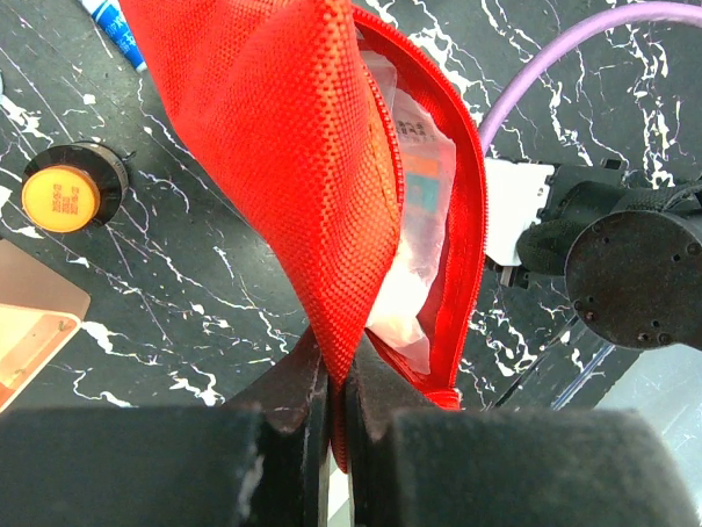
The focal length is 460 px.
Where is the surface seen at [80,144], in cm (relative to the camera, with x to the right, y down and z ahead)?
(-15.4, -6.8, 25.5)

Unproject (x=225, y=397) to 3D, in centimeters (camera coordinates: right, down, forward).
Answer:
(-10.0, 10.7, 36.2)

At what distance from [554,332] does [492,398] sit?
0.095 m

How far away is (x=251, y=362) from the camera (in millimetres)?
361

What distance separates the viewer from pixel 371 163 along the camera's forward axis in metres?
0.079

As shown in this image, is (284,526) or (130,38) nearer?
(284,526)

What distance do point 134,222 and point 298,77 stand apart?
0.896ft

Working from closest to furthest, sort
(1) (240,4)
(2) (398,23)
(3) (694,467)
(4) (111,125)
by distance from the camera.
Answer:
(1) (240,4) → (4) (111,125) → (2) (398,23) → (3) (694,467)

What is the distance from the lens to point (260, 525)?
0.132ft

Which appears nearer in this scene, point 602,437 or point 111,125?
point 602,437

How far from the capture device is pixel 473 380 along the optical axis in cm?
45.6

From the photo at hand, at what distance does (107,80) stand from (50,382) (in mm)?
207

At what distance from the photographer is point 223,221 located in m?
0.322

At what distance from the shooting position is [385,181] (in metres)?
0.081

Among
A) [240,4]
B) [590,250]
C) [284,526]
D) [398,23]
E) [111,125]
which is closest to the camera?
[284,526]

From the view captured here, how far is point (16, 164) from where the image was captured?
0.267m

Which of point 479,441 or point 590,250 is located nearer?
point 479,441

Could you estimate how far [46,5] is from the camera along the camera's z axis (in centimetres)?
25.2

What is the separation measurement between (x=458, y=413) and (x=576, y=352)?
0.534m

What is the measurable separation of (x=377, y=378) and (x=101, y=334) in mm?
287

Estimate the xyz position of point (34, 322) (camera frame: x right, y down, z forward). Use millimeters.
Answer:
(-208, 39, 292)

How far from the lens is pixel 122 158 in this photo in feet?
0.942

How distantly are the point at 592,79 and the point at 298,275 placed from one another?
0.425 meters
